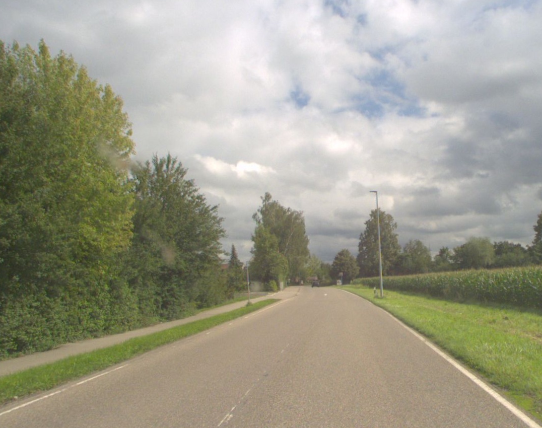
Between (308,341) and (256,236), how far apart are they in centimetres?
6155

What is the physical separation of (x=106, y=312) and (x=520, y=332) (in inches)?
636

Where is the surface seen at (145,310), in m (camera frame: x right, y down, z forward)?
(-6.01, 4.80, 24.78)

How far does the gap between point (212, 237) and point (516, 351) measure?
22.5 m

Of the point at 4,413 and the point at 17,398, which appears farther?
the point at 17,398

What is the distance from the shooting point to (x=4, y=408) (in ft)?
21.7

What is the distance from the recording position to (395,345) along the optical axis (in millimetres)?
10301

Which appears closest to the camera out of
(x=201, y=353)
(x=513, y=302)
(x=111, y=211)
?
(x=201, y=353)

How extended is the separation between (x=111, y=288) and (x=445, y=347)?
52.1 ft

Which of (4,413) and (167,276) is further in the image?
(167,276)

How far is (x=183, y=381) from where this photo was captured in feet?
24.6

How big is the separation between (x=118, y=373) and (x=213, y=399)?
305 centimetres

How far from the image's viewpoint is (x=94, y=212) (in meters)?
19.0

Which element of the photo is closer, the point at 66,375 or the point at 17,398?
the point at 17,398

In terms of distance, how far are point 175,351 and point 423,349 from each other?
5.70m

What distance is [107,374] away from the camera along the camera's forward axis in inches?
343

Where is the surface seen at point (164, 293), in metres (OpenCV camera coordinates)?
(-5.79, 4.51, 28.23)

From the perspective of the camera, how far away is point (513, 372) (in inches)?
265

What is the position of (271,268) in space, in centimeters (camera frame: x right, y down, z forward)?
(37, 794, 7083)

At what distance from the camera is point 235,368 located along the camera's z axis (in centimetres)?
841

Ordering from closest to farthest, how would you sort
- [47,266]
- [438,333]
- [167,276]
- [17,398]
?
[17,398] < [438,333] < [47,266] < [167,276]

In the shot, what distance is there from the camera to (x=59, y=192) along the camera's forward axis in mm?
19638

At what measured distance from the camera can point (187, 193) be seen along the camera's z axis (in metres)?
31.4
